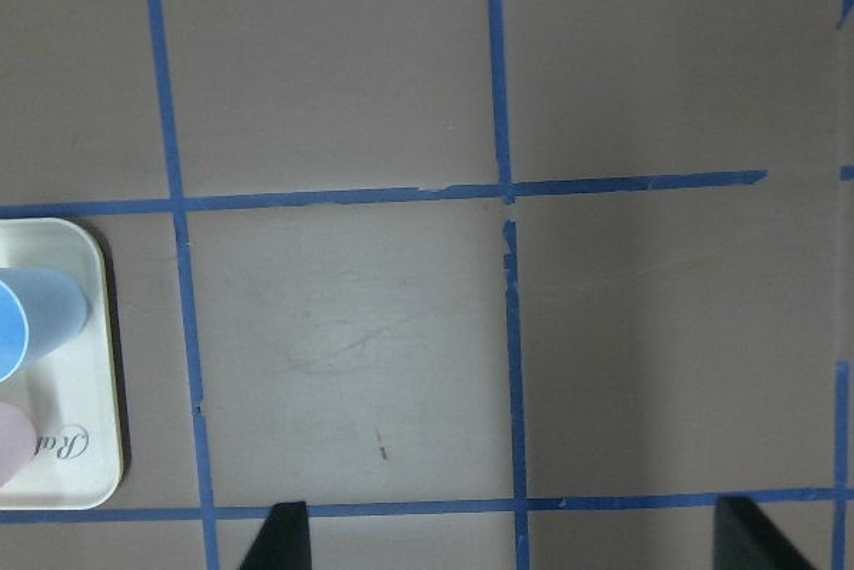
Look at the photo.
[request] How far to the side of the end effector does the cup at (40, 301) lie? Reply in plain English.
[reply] The sideways correction needed to align the end effector with the cup at (40, 301) is 280 mm to the left.
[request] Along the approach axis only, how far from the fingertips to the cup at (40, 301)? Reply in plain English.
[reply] The approach-axis offset between the TCP and the cup at (40, 301) is 267 mm.
